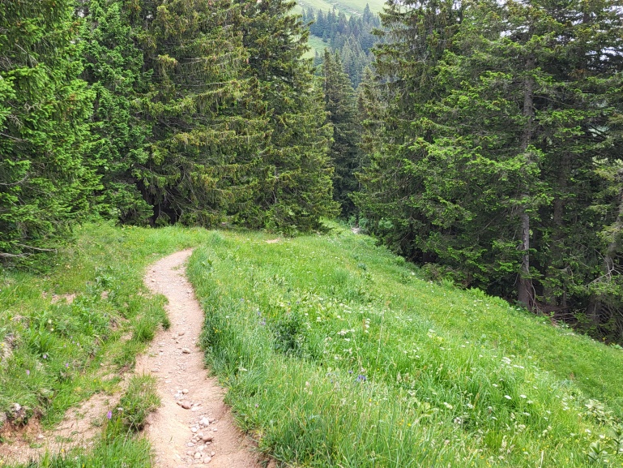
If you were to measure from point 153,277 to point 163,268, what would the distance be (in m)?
1.31

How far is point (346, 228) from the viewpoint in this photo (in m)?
46.2

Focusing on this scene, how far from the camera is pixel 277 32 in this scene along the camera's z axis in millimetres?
25719

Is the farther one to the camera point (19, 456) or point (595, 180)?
point (595, 180)

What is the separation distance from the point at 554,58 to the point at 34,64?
800 inches

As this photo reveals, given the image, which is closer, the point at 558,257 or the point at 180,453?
the point at 180,453

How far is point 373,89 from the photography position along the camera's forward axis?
24224 mm

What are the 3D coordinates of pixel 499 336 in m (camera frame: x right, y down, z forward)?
(5.84, 3.19, 11.35)

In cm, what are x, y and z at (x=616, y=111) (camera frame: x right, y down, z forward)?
(1322, -532, 1605)

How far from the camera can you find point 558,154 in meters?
17.5

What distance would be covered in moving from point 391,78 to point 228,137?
36.4 feet

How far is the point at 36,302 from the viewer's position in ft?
19.9

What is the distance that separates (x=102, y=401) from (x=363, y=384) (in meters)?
3.45

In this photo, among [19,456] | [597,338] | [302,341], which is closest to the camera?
[19,456]

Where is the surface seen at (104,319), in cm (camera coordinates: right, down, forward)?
(-395, 164, 654)

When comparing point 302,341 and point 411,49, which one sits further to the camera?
point 411,49

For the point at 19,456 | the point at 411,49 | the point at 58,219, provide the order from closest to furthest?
the point at 19,456
the point at 58,219
the point at 411,49

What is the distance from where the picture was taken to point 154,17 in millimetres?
18370

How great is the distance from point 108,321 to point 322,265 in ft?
28.4

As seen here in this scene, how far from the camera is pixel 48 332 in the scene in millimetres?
5297

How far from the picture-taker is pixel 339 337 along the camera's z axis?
243 inches

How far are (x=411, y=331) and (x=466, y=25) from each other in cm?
1805

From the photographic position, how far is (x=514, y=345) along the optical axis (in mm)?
10966
